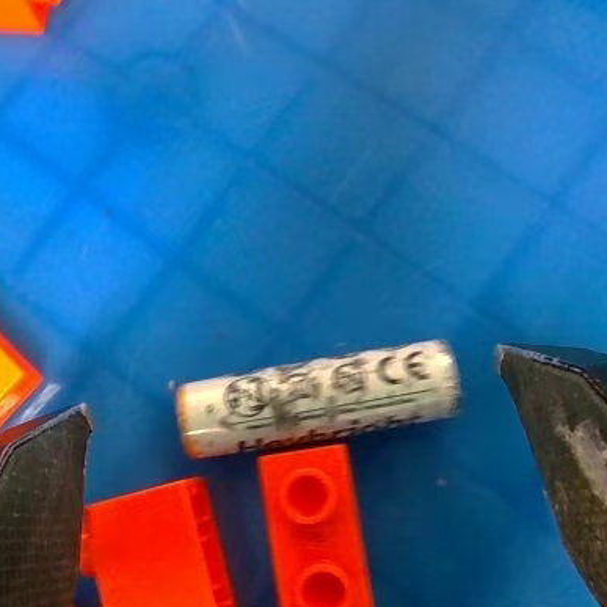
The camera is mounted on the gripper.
Looking at this photo, what's the depth of the flat brick near (316, 538)? Report lengths in meters. No need to be exact.
0.11

Roughly how long would you say the single battery near (319, 397) is? Report lengths in meters. No need to be exact.
0.05

Is the single battery near (319, 397) small enough across to fit a 0.03 m opening?
Yep

